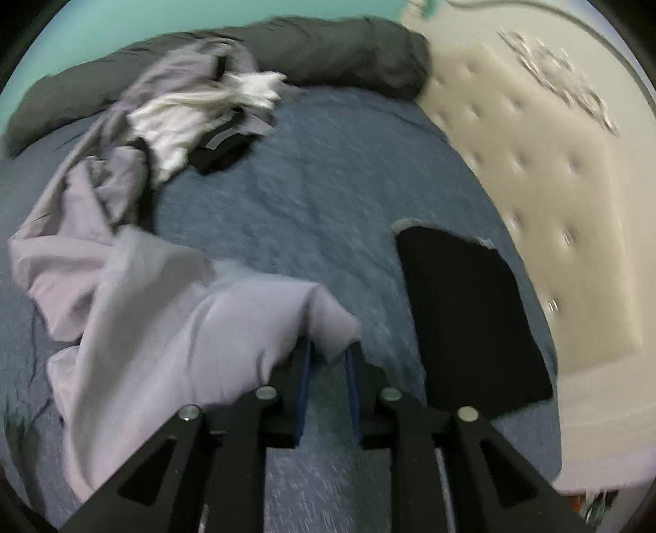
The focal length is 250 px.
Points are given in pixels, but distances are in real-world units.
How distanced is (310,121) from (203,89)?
0.28m

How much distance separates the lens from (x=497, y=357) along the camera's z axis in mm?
283

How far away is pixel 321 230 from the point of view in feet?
1.28

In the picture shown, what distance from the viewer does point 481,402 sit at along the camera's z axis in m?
0.26

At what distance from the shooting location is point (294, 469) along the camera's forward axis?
0.766 feet

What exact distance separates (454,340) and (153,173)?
56.5 cm

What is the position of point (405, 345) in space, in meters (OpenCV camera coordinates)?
(0.104, 0.087, 0.319)

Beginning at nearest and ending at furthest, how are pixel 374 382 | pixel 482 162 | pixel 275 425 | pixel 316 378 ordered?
pixel 275 425, pixel 374 382, pixel 316 378, pixel 482 162

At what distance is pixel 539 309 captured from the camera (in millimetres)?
364

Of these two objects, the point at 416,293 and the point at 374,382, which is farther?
the point at 416,293

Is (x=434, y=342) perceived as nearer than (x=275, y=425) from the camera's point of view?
No

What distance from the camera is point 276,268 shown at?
0.35 m

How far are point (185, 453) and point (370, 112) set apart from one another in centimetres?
77.0

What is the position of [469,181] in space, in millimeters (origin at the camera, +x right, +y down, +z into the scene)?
(339, -239, 500)

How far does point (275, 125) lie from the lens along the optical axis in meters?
0.51

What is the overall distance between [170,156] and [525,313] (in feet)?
2.40

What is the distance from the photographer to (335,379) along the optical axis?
0.948 feet
